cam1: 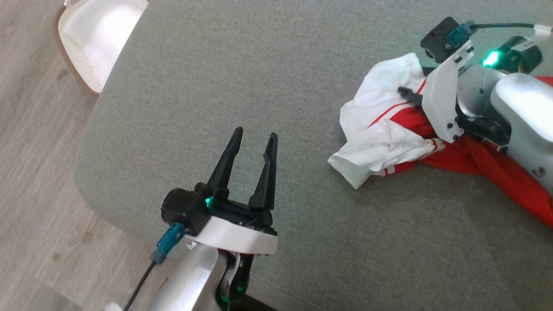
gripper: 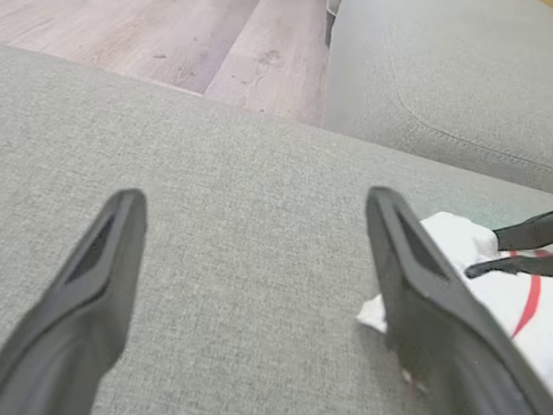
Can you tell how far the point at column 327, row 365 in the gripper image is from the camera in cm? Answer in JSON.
{"estimate_cm": 22.9}
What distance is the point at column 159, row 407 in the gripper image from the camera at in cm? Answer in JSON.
{"estimate_cm": 19.5}
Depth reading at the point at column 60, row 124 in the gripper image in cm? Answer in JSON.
{"estimate_cm": 32.9}
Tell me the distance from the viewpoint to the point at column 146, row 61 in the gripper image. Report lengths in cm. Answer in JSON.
{"estimate_cm": 132.2}
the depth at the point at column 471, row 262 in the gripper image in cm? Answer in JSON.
{"estimate_cm": 27.9}
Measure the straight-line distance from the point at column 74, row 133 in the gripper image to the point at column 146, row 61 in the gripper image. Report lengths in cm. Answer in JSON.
{"estimate_cm": 106.4}
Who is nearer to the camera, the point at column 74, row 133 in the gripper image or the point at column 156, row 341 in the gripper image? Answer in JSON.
{"estimate": "point at column 156, row 341 in the gripper image"}
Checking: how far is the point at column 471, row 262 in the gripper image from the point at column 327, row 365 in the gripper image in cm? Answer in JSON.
{"estimate_cm": 9.7}
